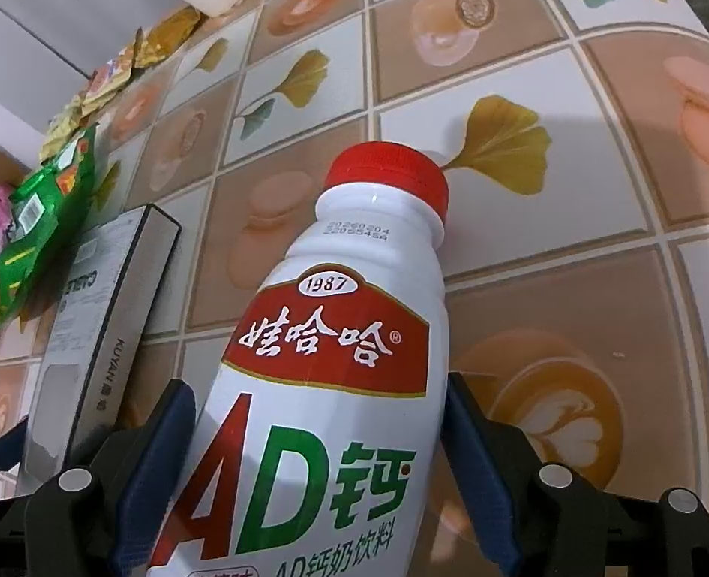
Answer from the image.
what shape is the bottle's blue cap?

it's round, but red rather than blue

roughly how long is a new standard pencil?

about 19 cm

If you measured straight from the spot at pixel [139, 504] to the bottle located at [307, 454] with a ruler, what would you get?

About 0.034 m.

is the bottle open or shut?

shut, with its cap on

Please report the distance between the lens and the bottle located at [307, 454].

About 0.085 m.

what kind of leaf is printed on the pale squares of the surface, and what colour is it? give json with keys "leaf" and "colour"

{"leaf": "fan-shaped, like ginkgo", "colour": "yellow"}

